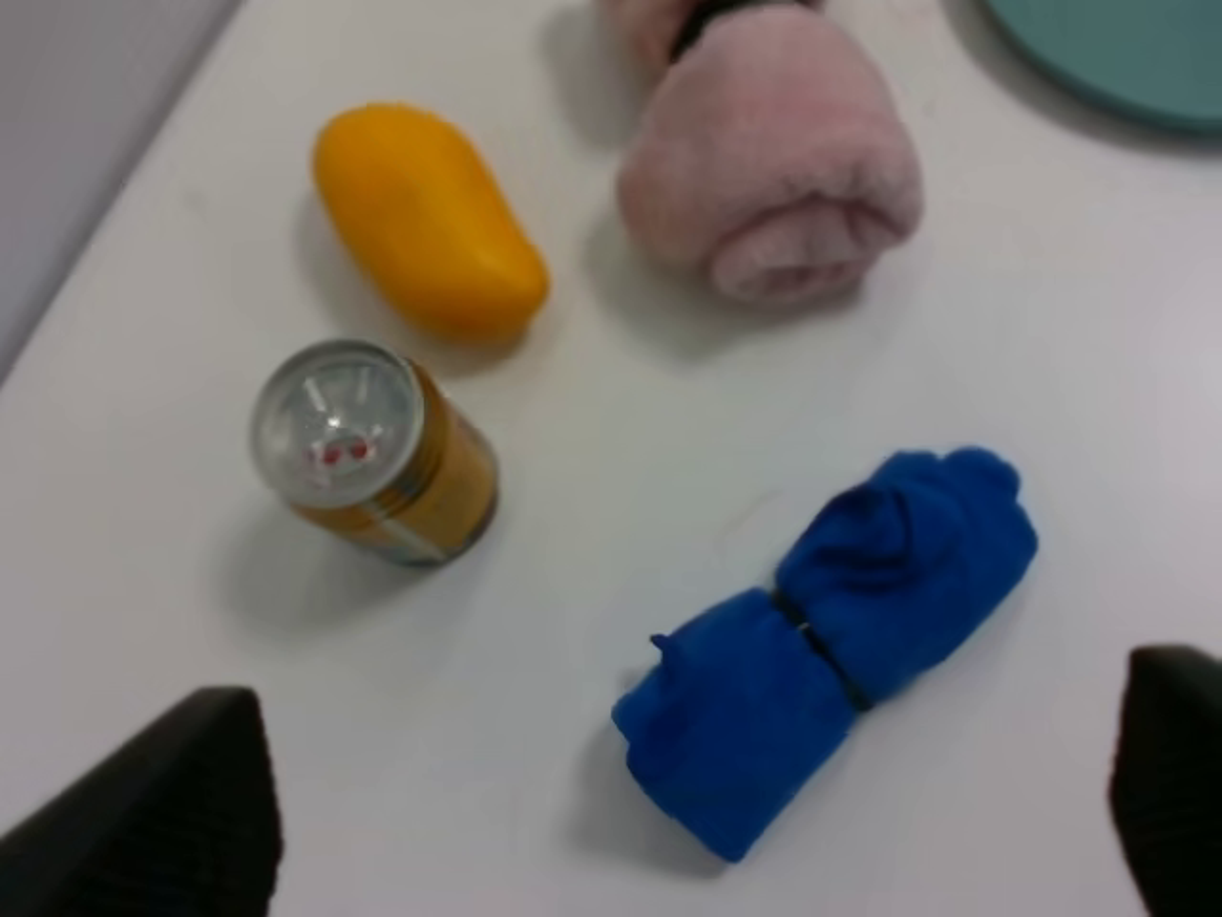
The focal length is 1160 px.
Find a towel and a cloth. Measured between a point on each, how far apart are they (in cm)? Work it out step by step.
Towel: pixel (774, 172), depth ≈ 41.7 cm
Cloth: pixel (831, 640), depth ≈ 39.5 cm
Gap in the image plane ≈ 16.5 cm
Depth gap = 41.7 − 39.5 = 2.2 cm
Straight-line distance = √(gap in the image plane² + depth gap²) = √(16.5² + 2.2²) = 16.6 cm
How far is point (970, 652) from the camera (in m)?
0.435
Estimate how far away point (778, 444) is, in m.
0.476
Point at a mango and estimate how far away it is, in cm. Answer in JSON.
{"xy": [430, 218], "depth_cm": 48.2}
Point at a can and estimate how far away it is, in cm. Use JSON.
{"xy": [373, 457], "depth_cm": 40.5}
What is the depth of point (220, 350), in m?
0.555
